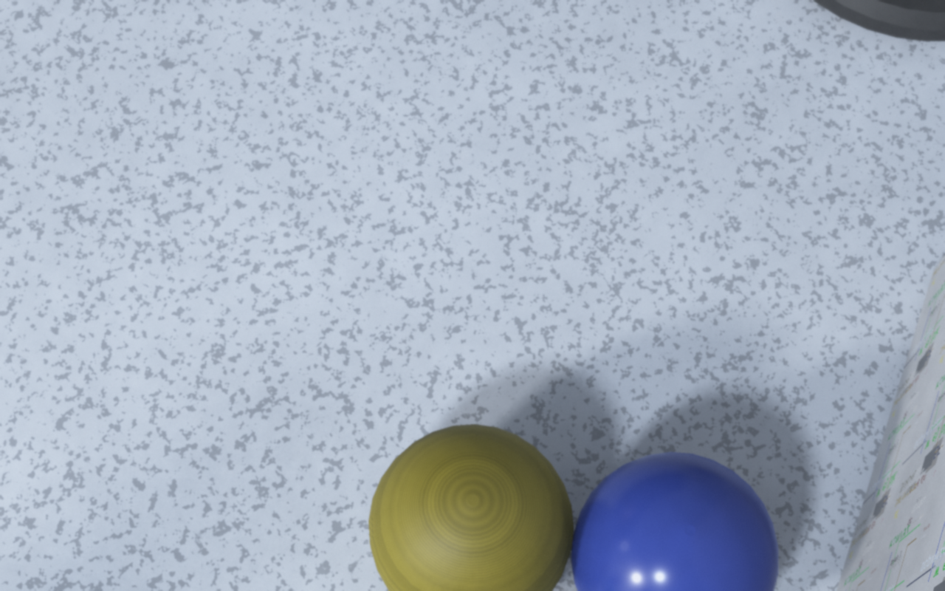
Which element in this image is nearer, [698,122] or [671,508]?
[671,508]

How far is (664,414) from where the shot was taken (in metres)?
0.536

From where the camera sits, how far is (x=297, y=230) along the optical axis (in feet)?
1.842

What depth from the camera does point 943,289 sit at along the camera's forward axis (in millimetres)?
523

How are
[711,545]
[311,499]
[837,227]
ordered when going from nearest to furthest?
[711,545] → [311,499] → [837,227]

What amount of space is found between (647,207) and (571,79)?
0.063 m

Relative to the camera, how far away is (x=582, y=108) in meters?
0.584

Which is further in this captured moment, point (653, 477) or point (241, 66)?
point (241, 66)

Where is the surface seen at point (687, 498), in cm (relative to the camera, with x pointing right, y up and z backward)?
(6.6, -6.2, -45.7)

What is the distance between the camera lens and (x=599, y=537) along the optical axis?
1.519 ft

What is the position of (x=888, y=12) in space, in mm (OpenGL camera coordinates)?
(164, 112, -586)

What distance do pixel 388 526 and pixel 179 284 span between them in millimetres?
143

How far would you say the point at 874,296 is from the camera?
0.556 metres

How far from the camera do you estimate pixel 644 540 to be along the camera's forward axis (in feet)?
1.486

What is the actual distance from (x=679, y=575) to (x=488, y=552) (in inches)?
2.29

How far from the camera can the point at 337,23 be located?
0.598m

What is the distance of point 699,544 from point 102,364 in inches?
8.94

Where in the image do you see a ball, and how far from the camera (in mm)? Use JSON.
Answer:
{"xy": [674, 530], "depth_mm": 452}
